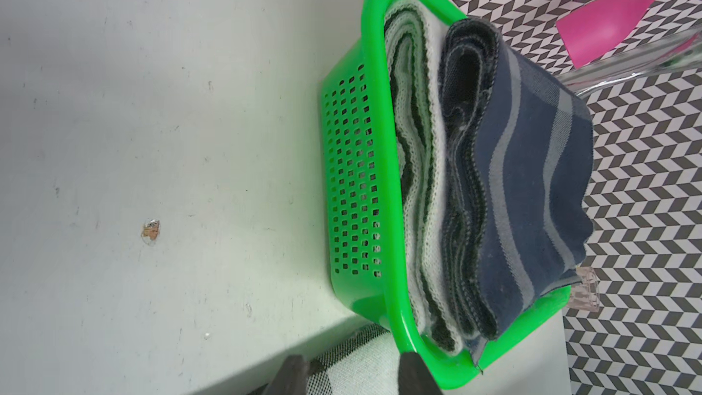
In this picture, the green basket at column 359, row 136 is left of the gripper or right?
right
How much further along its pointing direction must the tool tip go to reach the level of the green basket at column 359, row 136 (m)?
about 0.14m
